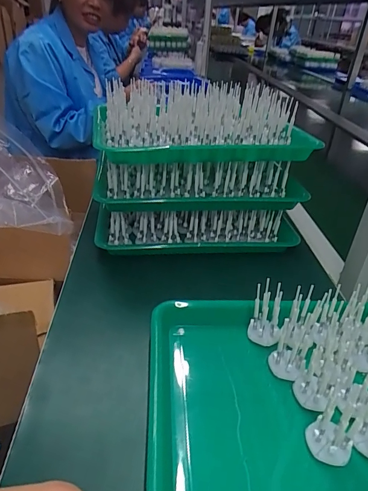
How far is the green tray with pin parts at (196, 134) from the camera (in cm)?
57.8
